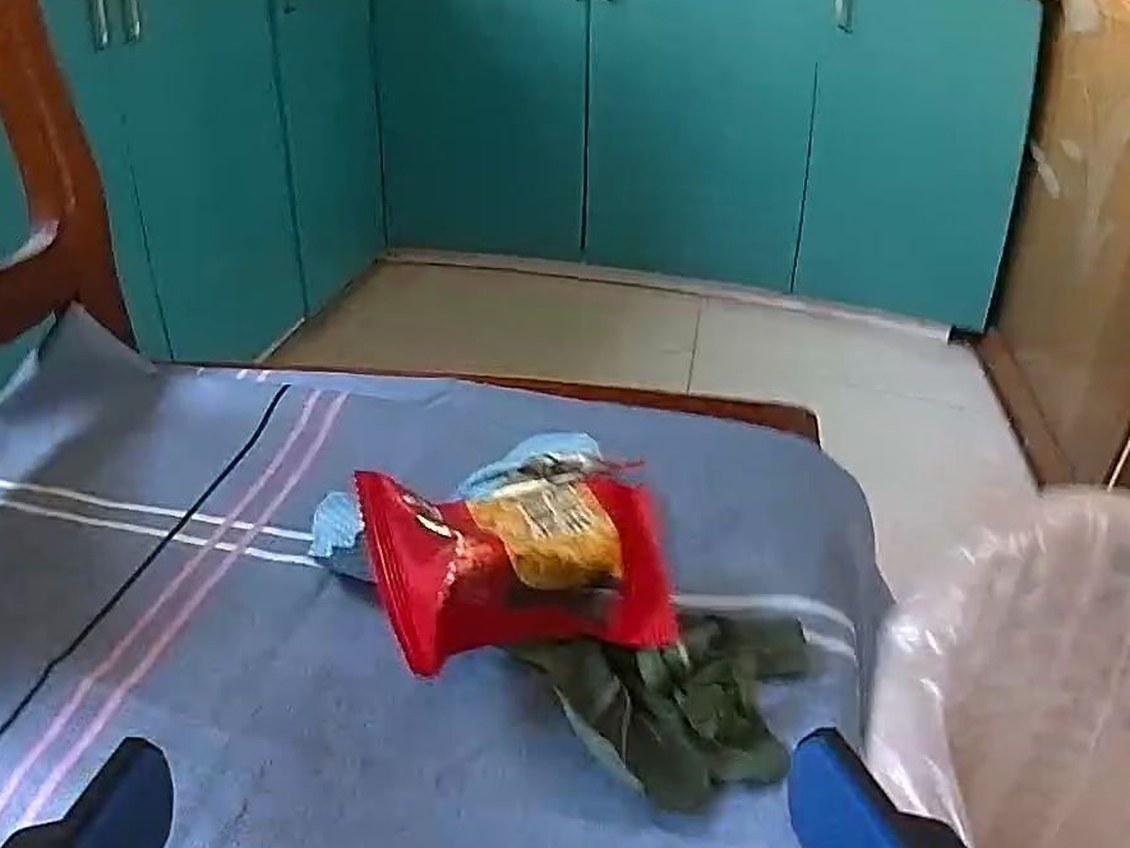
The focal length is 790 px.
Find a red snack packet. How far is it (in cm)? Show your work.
Pixel: (557, 556)
Edge pixels: (376, 576), (657, 539)
Size in pixels = sqrt((657 - 376)**2 + (576 - 539)**2) = 283 px
True size ~ 8.3 cm
Depth = focal length * true size / size in pixels = 790 * 8.3 / 283 = 23.2 cm
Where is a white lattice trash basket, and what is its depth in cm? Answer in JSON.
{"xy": [1117, 683], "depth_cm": 24.4}
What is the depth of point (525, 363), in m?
1.281
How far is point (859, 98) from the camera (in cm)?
113.4
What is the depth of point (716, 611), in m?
0.255
